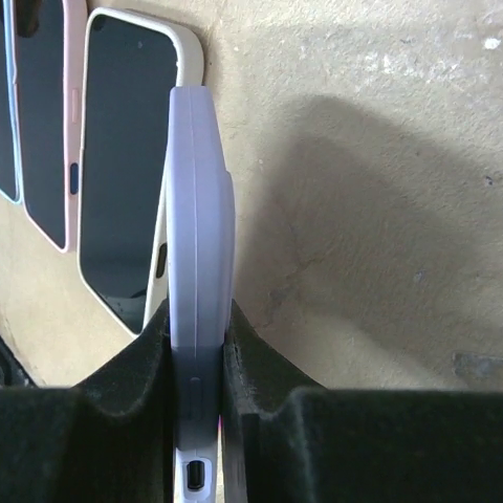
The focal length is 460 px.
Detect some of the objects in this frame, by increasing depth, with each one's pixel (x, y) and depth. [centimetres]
1. white smartphone: [200, 203], 8.4 cm
2. white smartphone: [133, 61], 18.8 cm
3. pink smartphone: [46, 38], 23.7 cm

